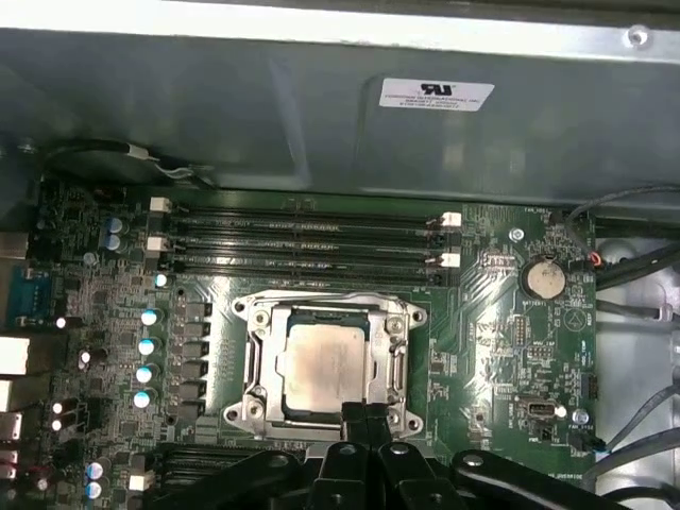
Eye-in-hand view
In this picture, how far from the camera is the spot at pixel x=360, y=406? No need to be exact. 149mm
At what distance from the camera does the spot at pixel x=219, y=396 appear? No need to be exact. 218mm
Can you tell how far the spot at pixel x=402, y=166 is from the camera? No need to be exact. 185mm
